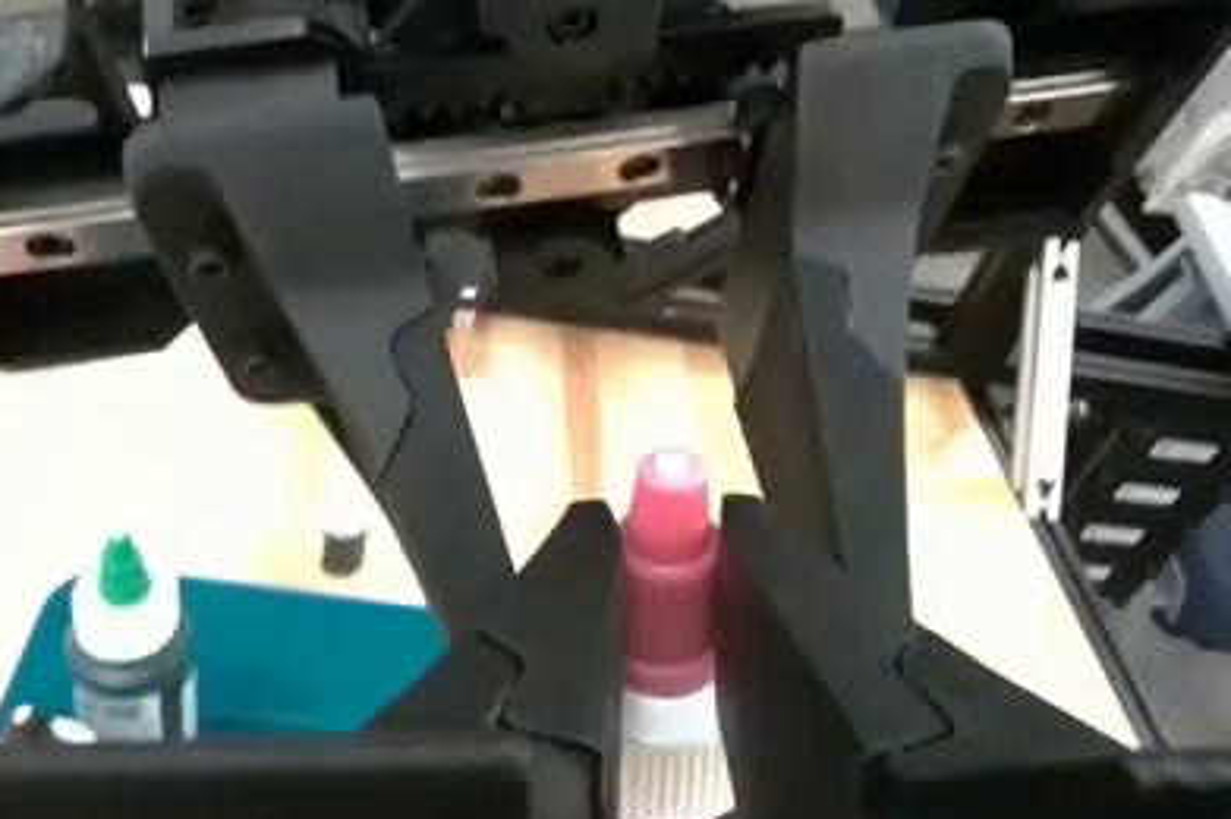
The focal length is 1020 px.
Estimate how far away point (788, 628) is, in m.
0.075
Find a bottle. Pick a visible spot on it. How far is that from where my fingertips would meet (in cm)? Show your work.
Where the fingertips would meet: at (677, 553), depth ~ 11.0 cm
Bottle: at (130, 631), depth ~ 27.8 cm
Ahead = object depth - fingertip depth = 27.8 - 11.0 = 16.8 cm
Right of the fingertips ~ -13.4 cm
Down from the fingertips ~ 5.1 cm
Straight-line distance = sqrt(ahead**2 + right**2 + down**2) = sqrt(16.8**2 + (-13.4)**2 + 5.1**2) = 22.1 cm
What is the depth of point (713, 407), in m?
0.563
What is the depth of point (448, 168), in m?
0.139
